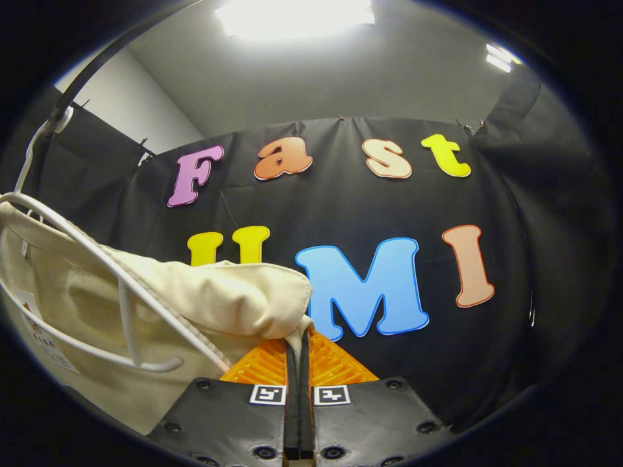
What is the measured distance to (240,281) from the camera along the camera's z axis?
130 millimetres

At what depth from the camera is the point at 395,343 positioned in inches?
17.50

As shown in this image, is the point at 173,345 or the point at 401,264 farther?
the point at 401,264

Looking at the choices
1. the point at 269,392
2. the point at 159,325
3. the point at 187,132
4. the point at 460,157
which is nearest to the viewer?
the point at 269,392

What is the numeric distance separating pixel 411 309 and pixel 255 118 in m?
2.40

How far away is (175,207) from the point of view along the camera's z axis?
73.8cm

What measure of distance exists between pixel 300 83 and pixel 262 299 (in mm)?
2209

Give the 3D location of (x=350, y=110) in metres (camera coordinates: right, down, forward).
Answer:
(0.444, -1.524, 1.876)

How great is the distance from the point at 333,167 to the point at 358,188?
0.14 metres

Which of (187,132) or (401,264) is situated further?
(187,132)

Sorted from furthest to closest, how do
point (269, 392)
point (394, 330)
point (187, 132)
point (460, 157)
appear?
point (187, 132) → point (460, 157) → point (394, 330) → point (269, 392)

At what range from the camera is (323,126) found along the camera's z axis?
826mm

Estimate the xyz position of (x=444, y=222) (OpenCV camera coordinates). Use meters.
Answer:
(0.426, -0.041, 0.564)

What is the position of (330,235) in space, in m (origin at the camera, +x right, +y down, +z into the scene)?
(0.055, 0.007, 0.593)

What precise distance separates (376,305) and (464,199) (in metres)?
0.53

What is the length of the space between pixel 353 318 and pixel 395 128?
886mm

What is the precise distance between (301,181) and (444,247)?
531 mm

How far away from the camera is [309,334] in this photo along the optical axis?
121 mm

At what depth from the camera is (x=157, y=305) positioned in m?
0.11

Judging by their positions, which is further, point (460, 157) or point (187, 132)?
point (187, 132)

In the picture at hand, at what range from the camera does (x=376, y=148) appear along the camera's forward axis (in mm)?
730

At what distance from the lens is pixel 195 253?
0.65m

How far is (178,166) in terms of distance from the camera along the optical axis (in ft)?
2.73
